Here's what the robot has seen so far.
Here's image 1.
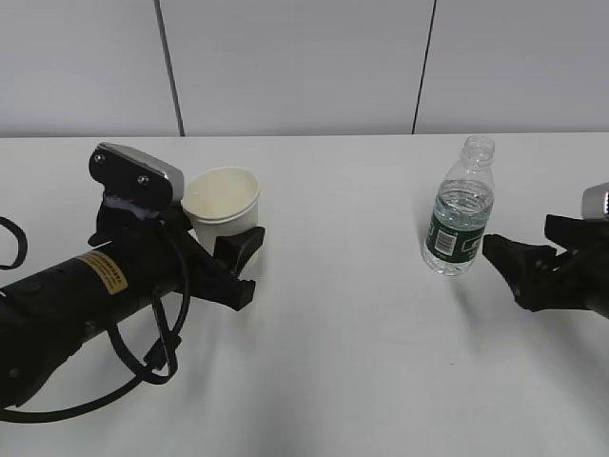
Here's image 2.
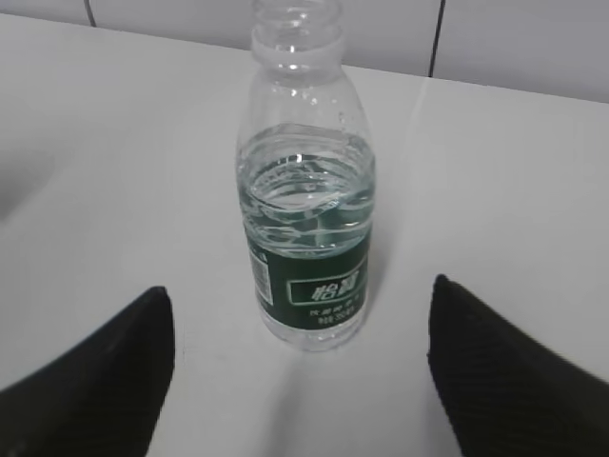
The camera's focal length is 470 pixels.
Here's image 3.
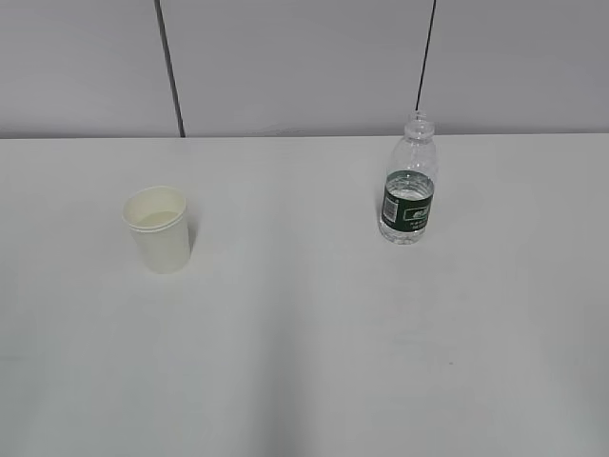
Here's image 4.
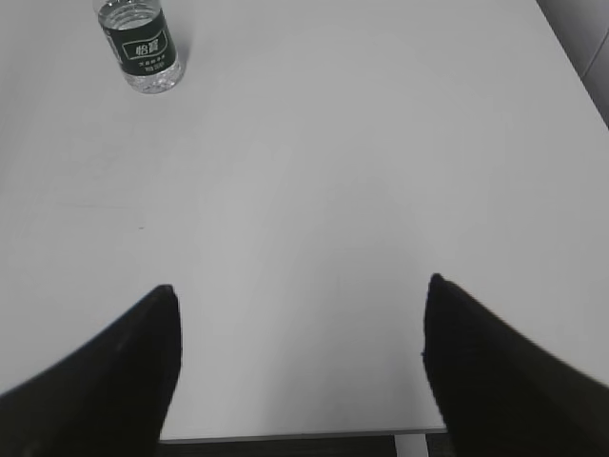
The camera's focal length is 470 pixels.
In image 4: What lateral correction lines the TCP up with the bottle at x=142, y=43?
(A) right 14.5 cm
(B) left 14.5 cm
B
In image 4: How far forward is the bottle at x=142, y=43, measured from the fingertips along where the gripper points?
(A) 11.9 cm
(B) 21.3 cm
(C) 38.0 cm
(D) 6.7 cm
C
